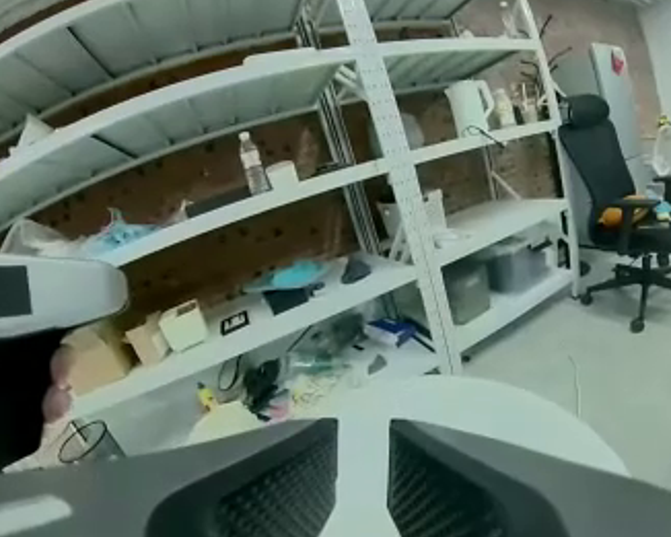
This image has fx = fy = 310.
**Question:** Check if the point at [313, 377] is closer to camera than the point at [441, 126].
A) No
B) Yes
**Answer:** B

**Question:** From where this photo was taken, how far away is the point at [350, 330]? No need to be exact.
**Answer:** 5 ft

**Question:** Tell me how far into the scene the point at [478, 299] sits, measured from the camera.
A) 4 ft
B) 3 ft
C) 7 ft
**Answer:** A

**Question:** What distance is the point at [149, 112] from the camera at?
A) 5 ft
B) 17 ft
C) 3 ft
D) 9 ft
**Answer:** C

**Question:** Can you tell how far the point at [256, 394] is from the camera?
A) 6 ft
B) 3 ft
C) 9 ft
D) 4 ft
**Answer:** D

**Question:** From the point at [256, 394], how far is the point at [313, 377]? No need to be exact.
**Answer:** 1 ft

